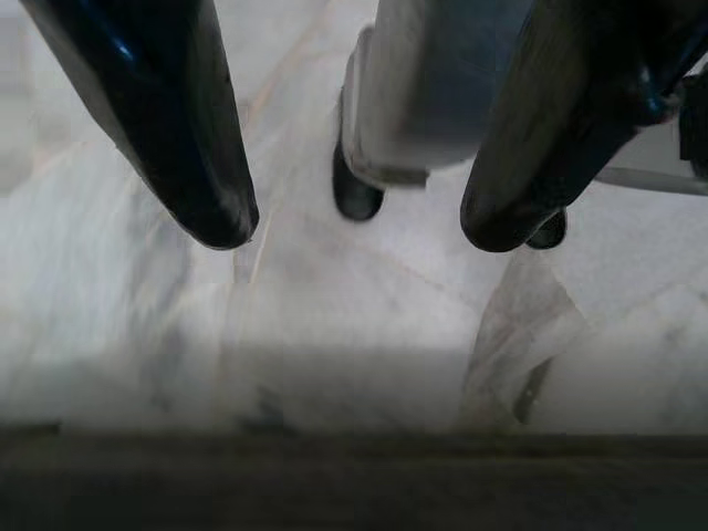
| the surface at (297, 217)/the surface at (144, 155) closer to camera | the surface at (144, 155) |
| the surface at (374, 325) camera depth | 605 mm |
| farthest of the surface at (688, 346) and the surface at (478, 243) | the surface at (688, 346) |
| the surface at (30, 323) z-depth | 581 mm |
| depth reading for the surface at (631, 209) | 639 mm |
